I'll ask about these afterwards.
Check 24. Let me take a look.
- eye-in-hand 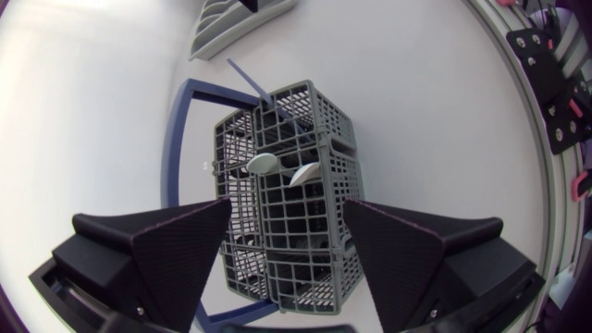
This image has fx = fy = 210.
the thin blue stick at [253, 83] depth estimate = 19.3 centimeters
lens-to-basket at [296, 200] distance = 18.0 centimeters
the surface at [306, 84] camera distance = 18.8 centimeters
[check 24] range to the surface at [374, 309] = 21.3 centimeters
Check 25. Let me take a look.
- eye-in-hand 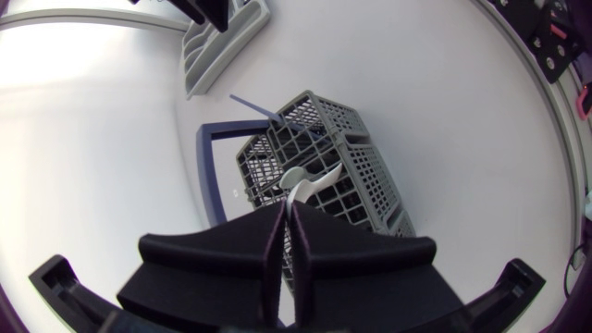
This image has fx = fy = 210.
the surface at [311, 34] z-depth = 33.9 centimeters
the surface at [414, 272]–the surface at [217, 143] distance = 56.0 centimeters
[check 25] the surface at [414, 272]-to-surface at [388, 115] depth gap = 22.5 centimeters
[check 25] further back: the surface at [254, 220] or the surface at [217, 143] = the surface at [217, 143]
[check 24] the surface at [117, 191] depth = 48.3 centimeters
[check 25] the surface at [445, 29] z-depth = 18.9 centimeters
